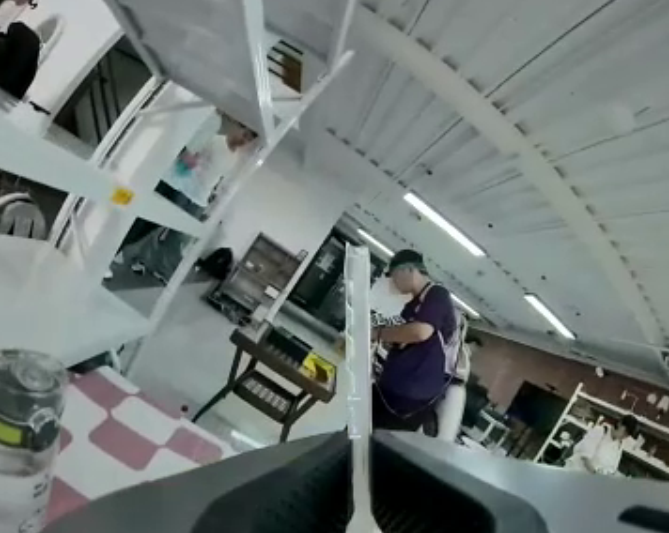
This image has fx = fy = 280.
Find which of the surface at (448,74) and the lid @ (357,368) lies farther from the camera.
The surface at (448,74).
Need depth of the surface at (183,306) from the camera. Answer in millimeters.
3131 millimeters.
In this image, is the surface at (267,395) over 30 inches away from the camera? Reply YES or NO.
YES.
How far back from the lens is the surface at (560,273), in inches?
116.4 inches.
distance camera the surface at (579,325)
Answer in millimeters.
3602 millimeters.
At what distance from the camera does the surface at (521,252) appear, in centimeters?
326.3 centimeters.
